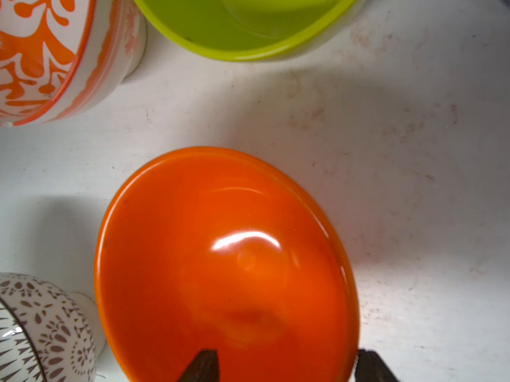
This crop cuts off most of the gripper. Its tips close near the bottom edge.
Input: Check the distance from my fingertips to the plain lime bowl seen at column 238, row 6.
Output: Around 0.147 metres.
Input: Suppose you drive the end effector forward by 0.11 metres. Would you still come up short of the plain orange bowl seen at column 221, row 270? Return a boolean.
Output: False
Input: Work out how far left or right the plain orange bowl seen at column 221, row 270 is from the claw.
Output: Left by 0.032 metres.
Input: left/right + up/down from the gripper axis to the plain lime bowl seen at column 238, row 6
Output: Left by 0.022 metres; up by 0.106 metres.
